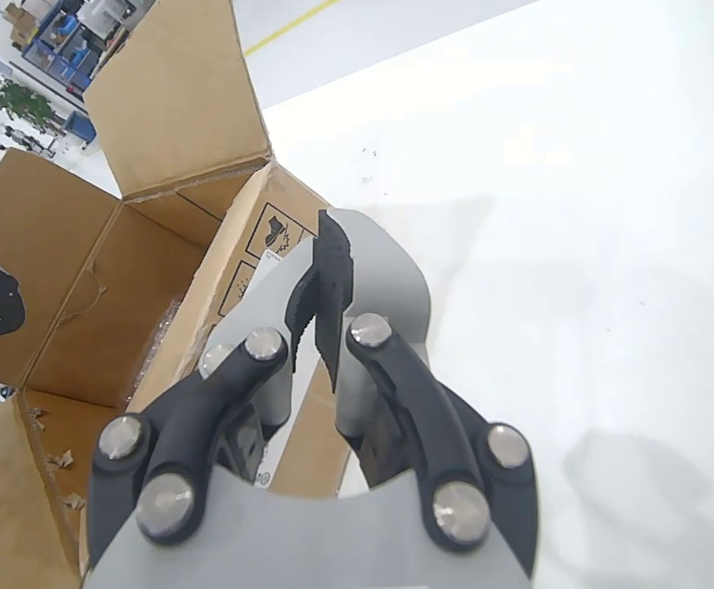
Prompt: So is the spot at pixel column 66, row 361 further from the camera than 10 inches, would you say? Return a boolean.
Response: True

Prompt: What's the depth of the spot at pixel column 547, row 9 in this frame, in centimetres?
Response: Roughly 33.9 centimetres

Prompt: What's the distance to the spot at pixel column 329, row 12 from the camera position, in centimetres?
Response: Roughly 214.8 centimetres

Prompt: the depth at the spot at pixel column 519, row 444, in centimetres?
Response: Roughly 7.5 centimetres

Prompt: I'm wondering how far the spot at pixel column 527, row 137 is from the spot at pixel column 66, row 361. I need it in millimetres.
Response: Roughly 500 millimetres

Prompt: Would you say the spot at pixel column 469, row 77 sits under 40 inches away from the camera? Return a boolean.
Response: True

